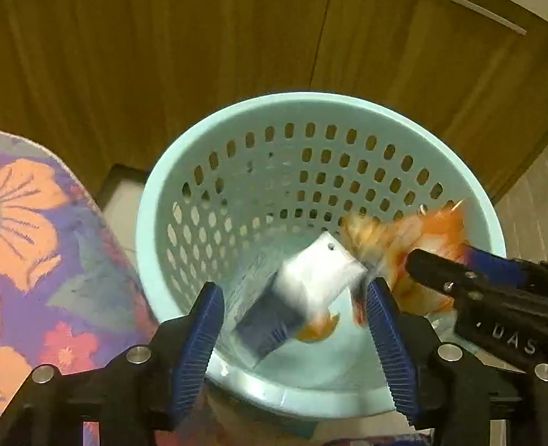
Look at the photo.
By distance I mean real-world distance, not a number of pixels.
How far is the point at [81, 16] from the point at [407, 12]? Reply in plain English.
A straight line from the point at [81, 16] to the point at [407, 12] would be 63.0 cm long.
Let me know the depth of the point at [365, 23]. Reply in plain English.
Relative to the camera, the point at [365, 23] sits at a depth of 45.6 cm.
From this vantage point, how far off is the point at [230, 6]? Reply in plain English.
From where the picture was taken, the point at [230, 6] is about 48.2 cm away.
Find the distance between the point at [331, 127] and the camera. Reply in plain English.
From the lens, the point at [331, 127] is about 32.2 cm away.
